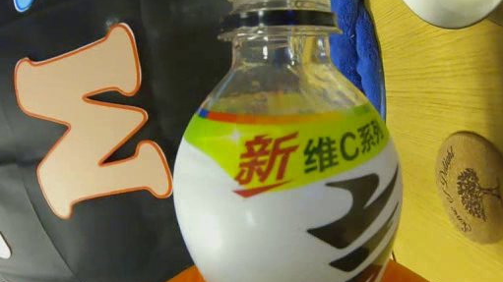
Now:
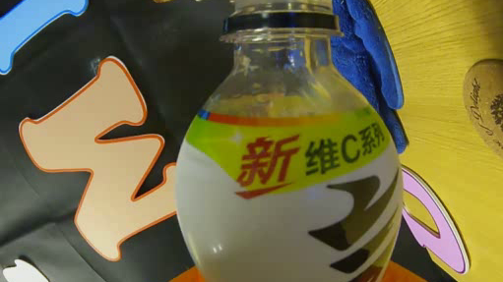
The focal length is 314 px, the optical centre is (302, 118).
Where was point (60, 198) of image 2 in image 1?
[31, 144]
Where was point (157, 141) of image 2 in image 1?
[141, 115]
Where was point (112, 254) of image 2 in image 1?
[63, 212]
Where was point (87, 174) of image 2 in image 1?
[64, 127]
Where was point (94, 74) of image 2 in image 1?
[103, 35]
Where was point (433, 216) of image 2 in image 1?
hidden
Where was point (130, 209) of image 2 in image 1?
[94, 173]
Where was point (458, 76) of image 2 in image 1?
[437, 138]
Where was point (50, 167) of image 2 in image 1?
[32, 111]
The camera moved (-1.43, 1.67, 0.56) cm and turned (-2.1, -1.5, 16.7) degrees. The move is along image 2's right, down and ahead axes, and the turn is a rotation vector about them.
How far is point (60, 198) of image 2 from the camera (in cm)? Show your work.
Same point in image 1: (31, 144)
Lens distortion: too large to triangulate
Depth ≈ 50.8 cm
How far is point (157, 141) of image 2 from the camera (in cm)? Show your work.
Same point in image 1: (141, 115)
Lens distortion: too large to triangulate
Depth ≈ 56.1 cm
